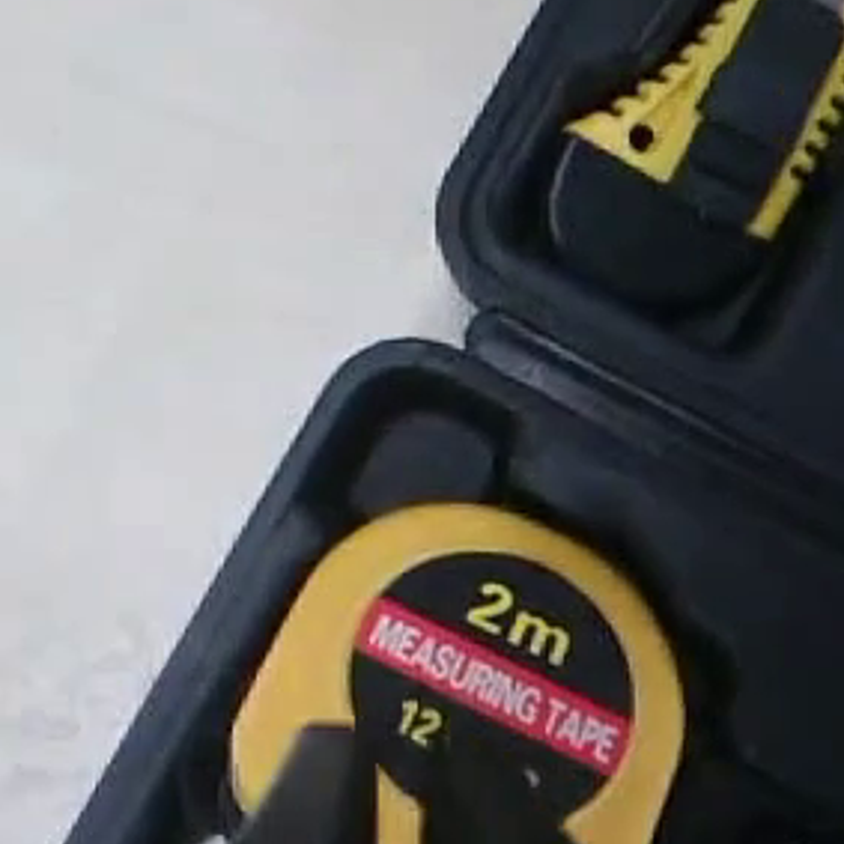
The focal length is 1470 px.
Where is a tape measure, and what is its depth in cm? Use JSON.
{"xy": [457, 615], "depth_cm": 20.5}
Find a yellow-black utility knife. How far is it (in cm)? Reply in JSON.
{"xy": [684, 174], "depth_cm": 22.6}
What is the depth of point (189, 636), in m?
0.221
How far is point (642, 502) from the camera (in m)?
0.216
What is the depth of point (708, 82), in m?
0.227
